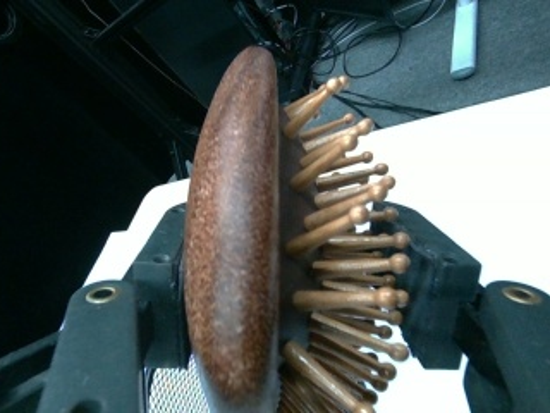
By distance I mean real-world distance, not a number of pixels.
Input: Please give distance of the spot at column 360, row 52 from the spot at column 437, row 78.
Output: 17.7 inches.
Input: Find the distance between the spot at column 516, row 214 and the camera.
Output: 9.2 inches.
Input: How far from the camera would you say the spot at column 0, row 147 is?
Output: 42.6 inches.
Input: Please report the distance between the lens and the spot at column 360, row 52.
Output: 62.8 inches.
